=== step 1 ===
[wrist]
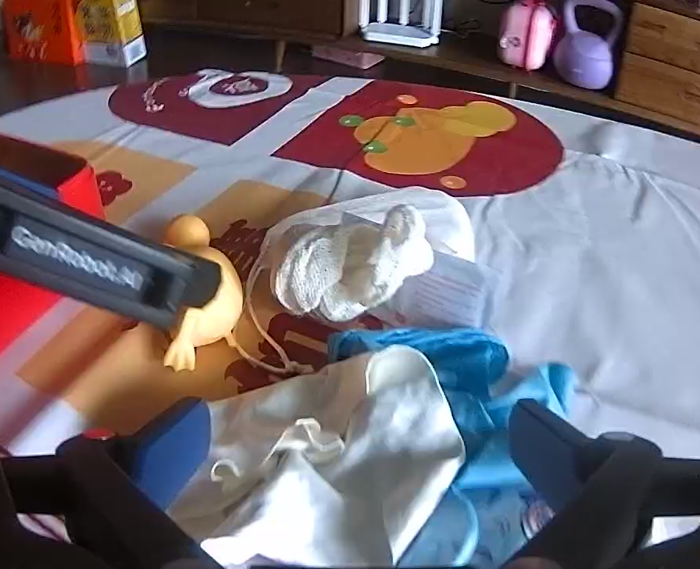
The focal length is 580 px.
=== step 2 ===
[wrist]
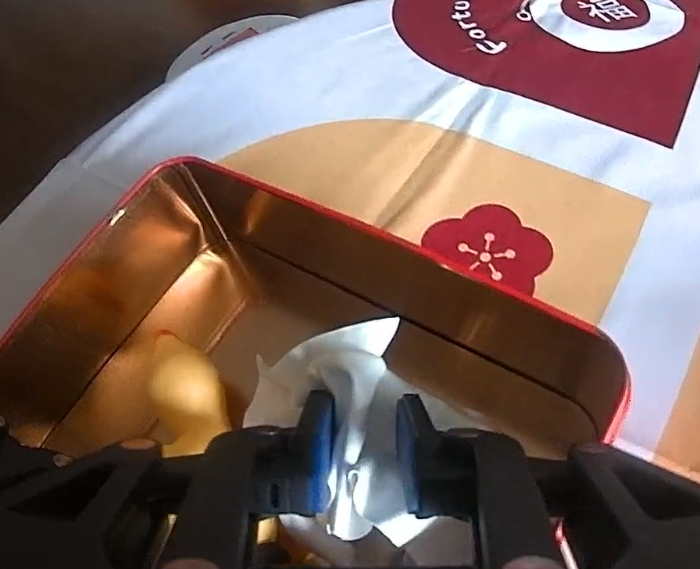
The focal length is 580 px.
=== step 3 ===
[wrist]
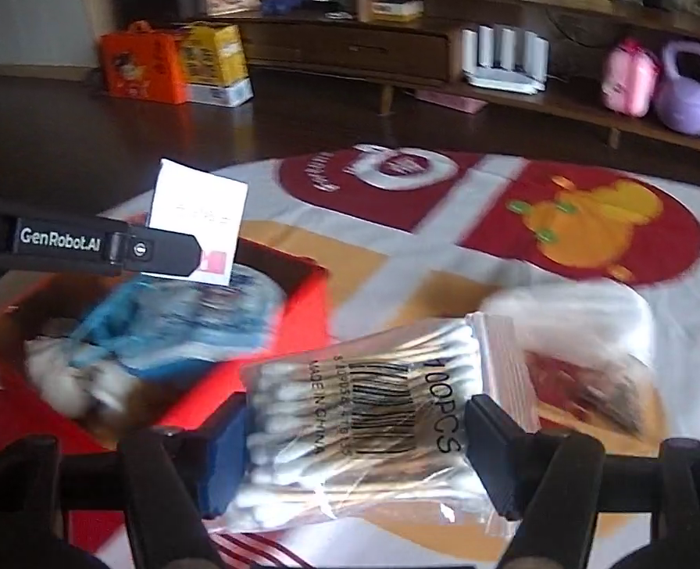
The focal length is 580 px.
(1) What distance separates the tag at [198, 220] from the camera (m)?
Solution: 0.239
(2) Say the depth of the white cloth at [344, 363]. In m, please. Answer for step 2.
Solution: 0.141
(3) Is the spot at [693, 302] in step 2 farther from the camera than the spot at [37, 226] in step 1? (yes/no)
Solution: yes
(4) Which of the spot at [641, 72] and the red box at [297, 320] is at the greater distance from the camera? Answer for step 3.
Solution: spot at [641, 72]
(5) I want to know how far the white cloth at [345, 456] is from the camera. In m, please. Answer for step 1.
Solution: 0.212
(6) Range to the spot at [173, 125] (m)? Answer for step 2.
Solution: 0.333
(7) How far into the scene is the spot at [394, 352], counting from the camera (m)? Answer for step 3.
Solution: 0.155
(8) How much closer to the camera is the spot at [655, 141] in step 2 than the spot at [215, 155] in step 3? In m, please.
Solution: 1.606
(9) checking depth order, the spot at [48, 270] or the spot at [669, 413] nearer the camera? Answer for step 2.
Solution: spot at [669, 413]
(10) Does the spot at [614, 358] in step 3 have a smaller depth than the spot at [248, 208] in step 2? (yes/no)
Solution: no
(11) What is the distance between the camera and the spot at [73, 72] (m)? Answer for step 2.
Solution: 1.441
